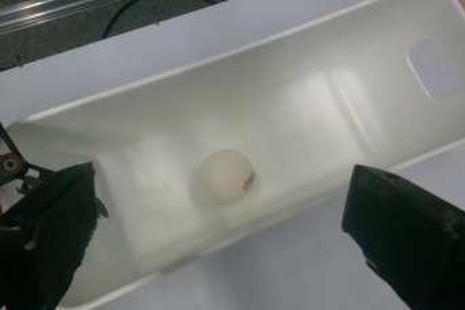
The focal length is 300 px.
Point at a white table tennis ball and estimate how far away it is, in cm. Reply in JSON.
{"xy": [227, 171], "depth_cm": 24.5}
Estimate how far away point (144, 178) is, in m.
0.24
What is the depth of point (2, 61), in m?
0.98
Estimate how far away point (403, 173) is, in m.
0.26
